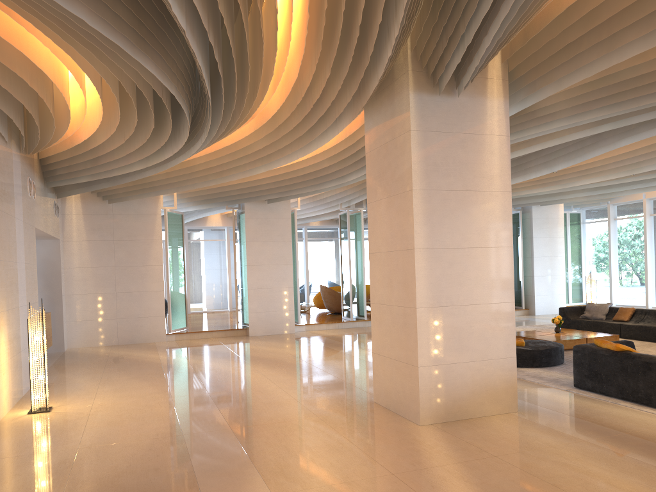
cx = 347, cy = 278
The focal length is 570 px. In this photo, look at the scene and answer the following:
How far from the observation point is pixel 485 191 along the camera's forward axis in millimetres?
6296

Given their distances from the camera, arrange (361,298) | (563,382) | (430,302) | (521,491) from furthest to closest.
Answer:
(361,298), (563,382), (430,302), (521,491)

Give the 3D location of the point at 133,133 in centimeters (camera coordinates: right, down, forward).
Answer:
(-336, -228, 892)

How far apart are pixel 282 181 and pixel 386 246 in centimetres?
702

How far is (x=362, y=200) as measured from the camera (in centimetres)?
1667

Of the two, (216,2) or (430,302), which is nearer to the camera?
(216,2)

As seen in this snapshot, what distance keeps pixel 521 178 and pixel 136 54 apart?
9.68 meters

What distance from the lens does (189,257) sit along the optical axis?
21.9 meters

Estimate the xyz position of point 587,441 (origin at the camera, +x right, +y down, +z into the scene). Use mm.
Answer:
(2244, 1522, 5309)

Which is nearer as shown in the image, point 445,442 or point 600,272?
point 445,442

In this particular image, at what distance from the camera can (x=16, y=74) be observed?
21.3 feet

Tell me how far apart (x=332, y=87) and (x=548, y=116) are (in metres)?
3.07

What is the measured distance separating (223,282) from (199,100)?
15428 millimetres

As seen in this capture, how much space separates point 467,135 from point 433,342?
229cm

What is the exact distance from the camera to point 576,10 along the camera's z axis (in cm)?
506

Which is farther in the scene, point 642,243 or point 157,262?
point 642,243

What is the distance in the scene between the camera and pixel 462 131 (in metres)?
6.19

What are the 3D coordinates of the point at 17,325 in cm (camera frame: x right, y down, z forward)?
(-470, 66, 809)

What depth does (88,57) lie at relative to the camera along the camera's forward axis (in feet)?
18.5

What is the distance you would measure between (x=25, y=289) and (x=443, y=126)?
6.81m

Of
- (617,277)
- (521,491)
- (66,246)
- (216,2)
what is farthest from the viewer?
(617,277)

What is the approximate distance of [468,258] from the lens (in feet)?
20.4

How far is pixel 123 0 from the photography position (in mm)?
4268
